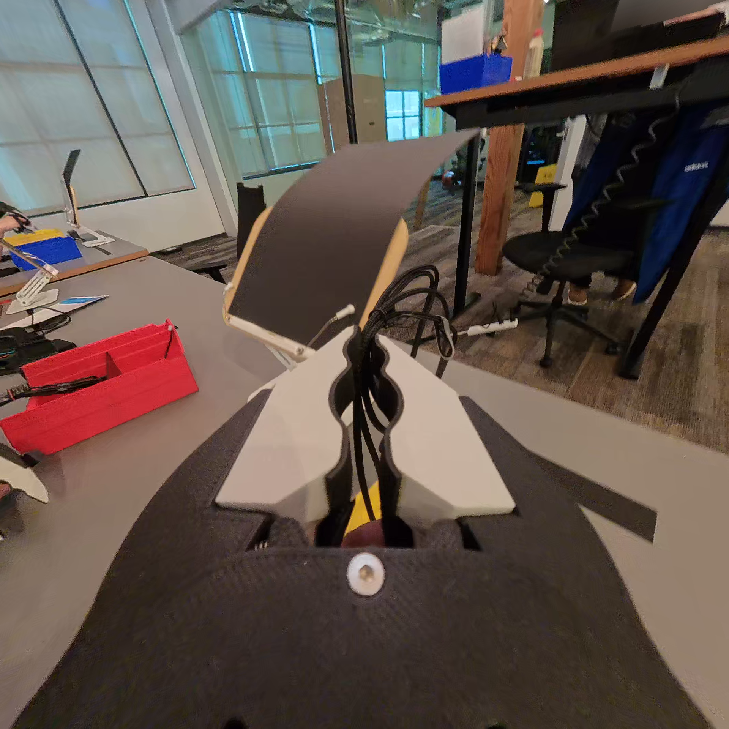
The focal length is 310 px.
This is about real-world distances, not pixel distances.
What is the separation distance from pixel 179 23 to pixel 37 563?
5.77 meters

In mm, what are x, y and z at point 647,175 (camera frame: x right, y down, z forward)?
(1257, -838, 1357)

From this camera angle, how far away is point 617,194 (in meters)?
1.46

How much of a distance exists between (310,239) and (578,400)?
1.50 m

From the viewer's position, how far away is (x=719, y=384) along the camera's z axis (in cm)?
142.3

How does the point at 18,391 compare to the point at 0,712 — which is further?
the point at 18,391

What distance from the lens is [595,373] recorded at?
1567mm

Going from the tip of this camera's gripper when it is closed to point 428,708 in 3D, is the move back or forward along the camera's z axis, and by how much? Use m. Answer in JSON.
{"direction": "back", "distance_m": 0.115}

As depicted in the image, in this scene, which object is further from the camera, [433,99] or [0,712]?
[433,99]

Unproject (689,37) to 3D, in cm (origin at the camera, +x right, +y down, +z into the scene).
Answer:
(96.9, -97.3, 91.1)

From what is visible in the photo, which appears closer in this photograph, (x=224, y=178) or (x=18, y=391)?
(x=18, y=391)

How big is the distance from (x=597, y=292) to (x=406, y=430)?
285.2 centimetres

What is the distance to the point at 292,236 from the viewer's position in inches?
19.98

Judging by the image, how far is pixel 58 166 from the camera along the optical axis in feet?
12.16

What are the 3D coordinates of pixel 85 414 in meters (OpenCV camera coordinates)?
(-0.504, 0.091, 0.554)

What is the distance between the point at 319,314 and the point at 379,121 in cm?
414.9

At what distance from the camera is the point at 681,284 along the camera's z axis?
2229 mm

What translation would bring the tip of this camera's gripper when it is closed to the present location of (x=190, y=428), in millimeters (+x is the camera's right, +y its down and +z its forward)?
(-329, 135, 424)

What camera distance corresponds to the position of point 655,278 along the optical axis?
1.45 m

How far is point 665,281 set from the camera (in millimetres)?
1423

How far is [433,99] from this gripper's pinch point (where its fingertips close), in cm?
169.5

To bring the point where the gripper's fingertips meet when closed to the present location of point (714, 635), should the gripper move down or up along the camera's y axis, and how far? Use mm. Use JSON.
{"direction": "down", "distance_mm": 260}

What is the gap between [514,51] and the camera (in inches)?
74.82

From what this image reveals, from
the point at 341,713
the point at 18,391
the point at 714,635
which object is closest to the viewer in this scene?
the point at 341,713

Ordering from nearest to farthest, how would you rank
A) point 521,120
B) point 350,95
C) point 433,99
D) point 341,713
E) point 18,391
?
point 341,713 → point 18,391 → point 521,120 → point 433,99 → point 350,95

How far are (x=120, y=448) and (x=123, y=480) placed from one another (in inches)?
3.37

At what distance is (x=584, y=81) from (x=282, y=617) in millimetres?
1704
